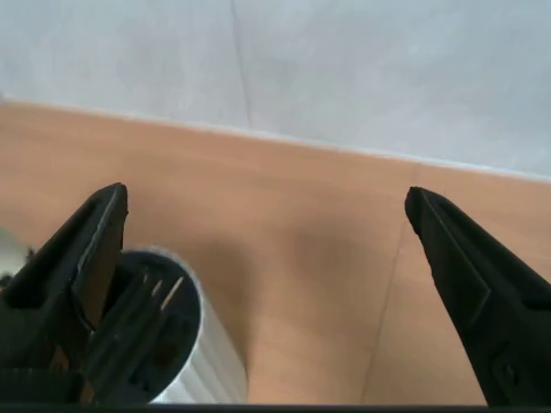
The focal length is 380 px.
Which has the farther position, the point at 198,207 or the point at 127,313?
the point at 198,207

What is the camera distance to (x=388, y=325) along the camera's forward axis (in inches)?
19.47

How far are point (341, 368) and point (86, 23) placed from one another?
76.9 centimetres

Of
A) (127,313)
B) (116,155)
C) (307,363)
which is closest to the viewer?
(127,313)

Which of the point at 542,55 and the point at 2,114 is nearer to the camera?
the point at 542,55

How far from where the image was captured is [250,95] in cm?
69.7

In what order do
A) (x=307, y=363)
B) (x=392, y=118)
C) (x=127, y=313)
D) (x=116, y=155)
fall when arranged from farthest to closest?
(x=116, y=155), (x=392, y=118), (x=307, y=363), (x=127, y=313)

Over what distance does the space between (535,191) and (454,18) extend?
11.82 inches

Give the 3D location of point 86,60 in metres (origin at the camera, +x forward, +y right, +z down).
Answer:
(0.789, -0.417, -0.324)

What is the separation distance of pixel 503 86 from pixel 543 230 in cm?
21.7

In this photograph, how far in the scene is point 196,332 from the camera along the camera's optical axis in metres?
0.280

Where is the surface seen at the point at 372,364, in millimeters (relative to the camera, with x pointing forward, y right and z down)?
(460, 115, 189)

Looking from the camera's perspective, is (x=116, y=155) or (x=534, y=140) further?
(x=116, y=155)

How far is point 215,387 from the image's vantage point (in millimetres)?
310

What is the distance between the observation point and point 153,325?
0.287 metres

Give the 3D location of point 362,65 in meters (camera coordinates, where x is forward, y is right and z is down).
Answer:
(0.580, 0.130, -0.213)

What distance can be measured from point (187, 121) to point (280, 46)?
0.296 meters

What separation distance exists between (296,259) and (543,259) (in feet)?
1.100

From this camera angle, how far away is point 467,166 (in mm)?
642

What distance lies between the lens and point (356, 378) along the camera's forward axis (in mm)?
450

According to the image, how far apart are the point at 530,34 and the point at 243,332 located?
51.7 centimetres

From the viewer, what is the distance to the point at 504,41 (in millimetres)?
496

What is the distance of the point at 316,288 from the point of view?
53.9 centimetres
